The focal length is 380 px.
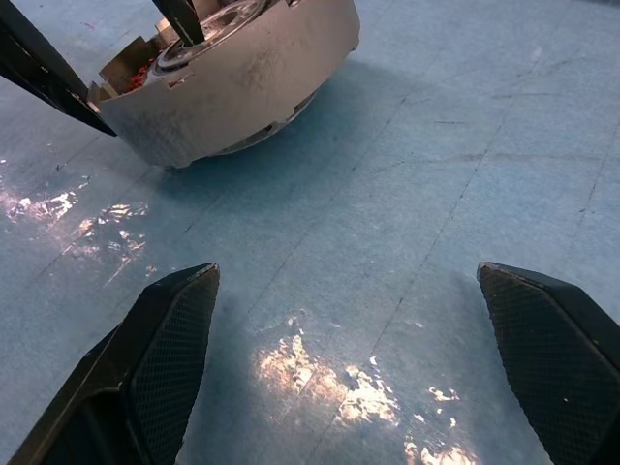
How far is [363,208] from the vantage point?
132 mm

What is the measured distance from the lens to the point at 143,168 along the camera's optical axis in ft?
0.510

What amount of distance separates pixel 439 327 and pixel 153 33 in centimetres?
20.7

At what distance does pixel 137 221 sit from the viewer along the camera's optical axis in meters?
0.141

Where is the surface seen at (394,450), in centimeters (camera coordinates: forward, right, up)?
(9.3, 2.2, -5.4)

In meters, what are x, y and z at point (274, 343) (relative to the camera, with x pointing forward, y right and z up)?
(0.110, -0.008, -0.032)

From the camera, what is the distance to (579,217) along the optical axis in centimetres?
12.1

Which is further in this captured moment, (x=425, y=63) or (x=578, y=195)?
(x=425, y=63)

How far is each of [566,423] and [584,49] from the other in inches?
6.52

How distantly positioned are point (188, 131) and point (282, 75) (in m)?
0.034

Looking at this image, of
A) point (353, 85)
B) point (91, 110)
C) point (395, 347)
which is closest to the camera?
point (395, 347)

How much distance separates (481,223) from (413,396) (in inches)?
2.35

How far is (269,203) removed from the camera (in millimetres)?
138

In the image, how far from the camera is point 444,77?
6.42 inches

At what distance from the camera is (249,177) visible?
0.146m

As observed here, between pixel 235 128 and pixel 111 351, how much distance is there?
0.078m

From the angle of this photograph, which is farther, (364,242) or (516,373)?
(364,242)

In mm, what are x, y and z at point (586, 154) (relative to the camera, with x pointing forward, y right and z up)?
(134, 100, 27)

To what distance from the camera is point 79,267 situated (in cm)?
13.2

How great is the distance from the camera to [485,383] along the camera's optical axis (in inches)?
3.87

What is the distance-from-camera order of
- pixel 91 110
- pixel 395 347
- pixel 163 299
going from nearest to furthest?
pixel 163 299 < pixel 395 347 < pixel 91 110

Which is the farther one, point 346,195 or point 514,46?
point 514,46

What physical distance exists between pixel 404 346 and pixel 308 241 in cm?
4.5
